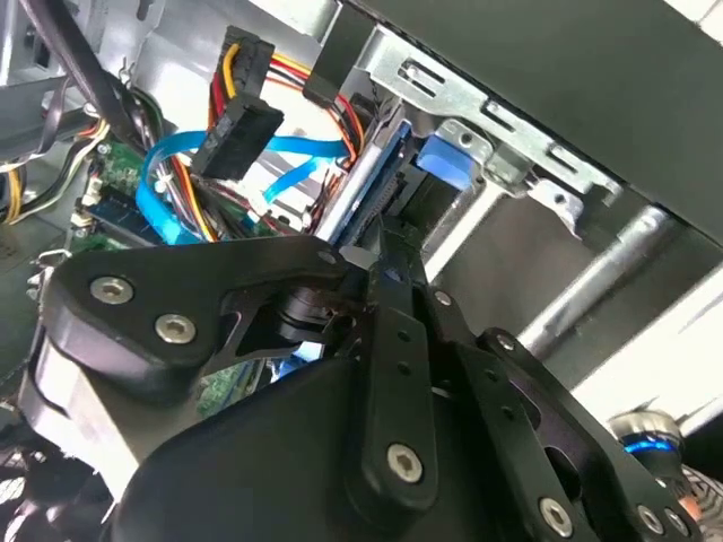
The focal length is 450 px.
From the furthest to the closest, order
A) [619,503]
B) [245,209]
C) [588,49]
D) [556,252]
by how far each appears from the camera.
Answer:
[245,209] > [556,252] > [588,49] > [619,503]

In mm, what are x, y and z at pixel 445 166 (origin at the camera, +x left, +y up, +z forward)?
(-25, 30, 133)

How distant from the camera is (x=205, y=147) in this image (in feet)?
0.37

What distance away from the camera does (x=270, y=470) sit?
0.06 m

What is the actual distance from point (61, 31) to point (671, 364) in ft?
1.46

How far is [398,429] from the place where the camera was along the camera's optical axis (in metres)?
0.07

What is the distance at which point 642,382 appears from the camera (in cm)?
37.4

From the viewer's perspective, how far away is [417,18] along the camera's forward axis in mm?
105

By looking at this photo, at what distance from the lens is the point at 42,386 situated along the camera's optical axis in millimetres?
75

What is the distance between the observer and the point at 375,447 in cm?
6.5

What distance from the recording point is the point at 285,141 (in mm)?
182

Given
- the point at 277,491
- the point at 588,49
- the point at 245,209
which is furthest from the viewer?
the point at 245,209

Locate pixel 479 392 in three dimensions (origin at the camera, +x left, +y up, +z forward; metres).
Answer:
(-0.024, -0.025, 0.090)

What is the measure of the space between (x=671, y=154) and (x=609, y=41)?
0.113ft

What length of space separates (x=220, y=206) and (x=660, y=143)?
214mm

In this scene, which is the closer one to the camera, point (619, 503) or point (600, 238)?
point (619, 503)

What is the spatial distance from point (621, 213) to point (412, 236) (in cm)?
6.4

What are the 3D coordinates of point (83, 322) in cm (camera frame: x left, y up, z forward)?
(4.2, -0.8, 6.7)

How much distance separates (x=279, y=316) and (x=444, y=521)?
0.199 ft

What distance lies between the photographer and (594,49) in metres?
0.10

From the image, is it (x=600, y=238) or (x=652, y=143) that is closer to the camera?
(x=652, y=143)

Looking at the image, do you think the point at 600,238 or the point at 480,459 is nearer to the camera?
the point at 480,459

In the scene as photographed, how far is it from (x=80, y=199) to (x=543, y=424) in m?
0.31
